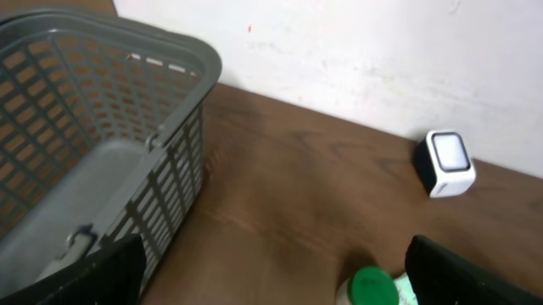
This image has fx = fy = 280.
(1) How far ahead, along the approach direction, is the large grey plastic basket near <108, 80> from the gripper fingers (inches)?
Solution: 14.1 inches from the fingertips.
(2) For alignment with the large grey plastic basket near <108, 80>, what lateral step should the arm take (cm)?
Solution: Roughly 25.7 centimeters left for the large grey plastic basket near <108, 80>.
